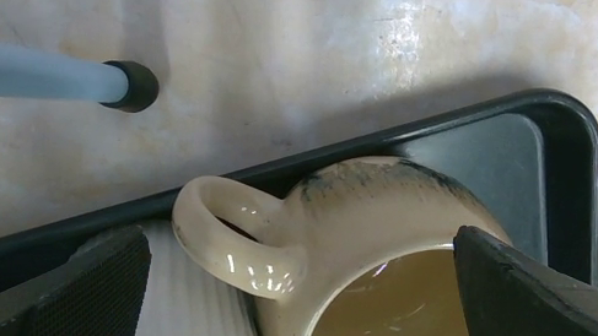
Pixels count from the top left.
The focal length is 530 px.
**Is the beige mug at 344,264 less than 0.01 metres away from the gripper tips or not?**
no

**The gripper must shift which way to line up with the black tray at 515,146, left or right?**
right

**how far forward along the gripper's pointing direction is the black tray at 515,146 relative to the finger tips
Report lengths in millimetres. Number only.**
97

